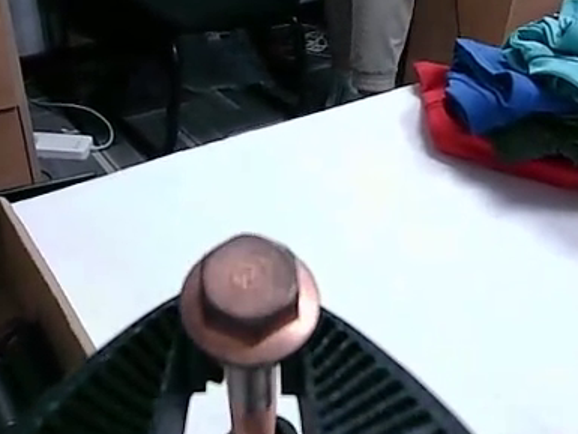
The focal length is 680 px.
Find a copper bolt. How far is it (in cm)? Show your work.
Position in the image: (249, 296)
Opposite edges: (182, 316), (287, 356)
Size in the image = √((287 - 182)² + (356 - 316)²) = 112 px
Real size ≈ 1.9 cm
Depth = focal length × real size / size in the image = 680 × 1.9 / 112 = 11.5 cm
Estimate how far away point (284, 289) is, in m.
0.109
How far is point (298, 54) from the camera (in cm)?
204.7
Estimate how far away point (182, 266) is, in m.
0.372
